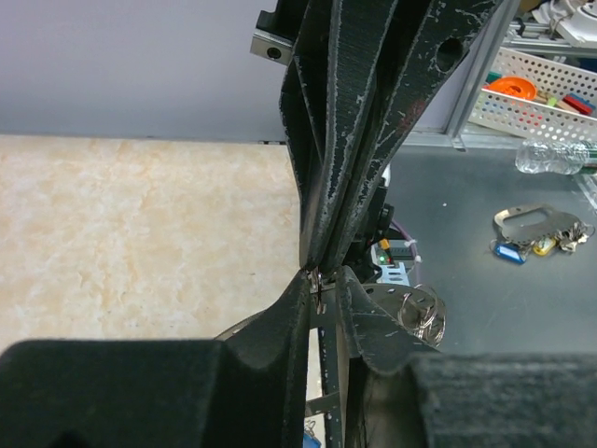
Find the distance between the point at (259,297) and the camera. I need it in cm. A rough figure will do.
54 centimeters
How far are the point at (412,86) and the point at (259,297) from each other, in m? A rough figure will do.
0.45 meters
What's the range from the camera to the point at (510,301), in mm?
548 millimeters
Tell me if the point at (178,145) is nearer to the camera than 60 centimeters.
nope
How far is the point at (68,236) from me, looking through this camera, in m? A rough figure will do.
0.58 meters
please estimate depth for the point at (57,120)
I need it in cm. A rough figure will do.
77 centimeters
